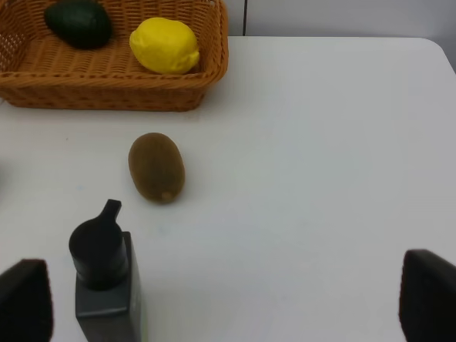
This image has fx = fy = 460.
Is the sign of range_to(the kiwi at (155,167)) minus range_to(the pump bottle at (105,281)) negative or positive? Positive.
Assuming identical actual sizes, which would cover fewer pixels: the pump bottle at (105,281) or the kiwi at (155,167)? The kiwi.
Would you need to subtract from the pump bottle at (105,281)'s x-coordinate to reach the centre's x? No.
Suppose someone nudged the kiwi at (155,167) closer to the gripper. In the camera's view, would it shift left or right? Right.
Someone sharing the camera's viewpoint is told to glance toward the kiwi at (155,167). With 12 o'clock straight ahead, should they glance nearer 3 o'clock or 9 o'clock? 9 o'clock.
